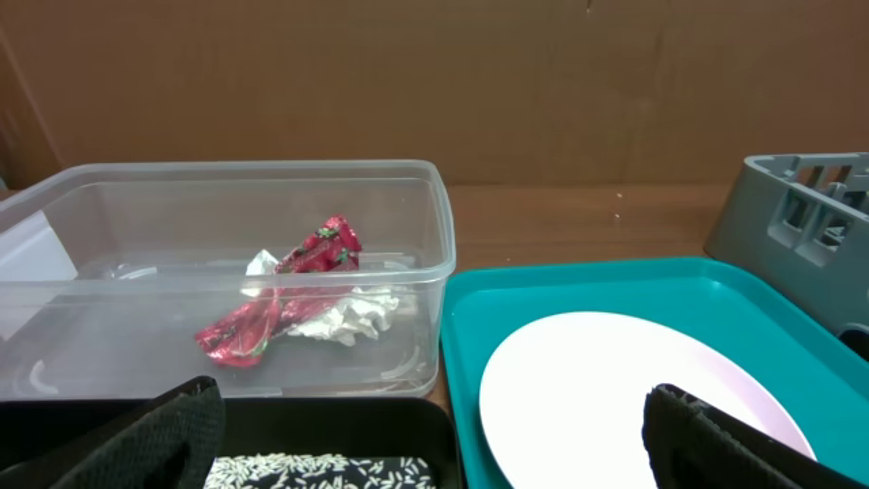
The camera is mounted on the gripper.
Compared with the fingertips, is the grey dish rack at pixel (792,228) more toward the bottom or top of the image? The grey dish rack at pixel (792,228) is closer to the top edge than the fingertips.
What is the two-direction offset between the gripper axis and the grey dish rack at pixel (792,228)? Go 31.4 centimetres right and 8.4 centimetres down.
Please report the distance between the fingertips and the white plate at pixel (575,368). 24.2 centimetres in a straight line.
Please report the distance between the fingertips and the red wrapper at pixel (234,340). 21.5 centimetres in a straight line.
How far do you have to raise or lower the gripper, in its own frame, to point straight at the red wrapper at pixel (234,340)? The up/down move of the end effector in its own frame that lines it up with the red wrapper at pixel (234,340) is 9.9 centimetres down.
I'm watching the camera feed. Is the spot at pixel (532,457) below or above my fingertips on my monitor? In the photo, the spot at pixel (532,457) is below the fingertips.
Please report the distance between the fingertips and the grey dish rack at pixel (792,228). 43.1 centimetres in a straight line.
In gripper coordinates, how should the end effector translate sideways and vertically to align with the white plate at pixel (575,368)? It's 9.8 centimetres right and 14.2 centimetres down in the gripper's frame.
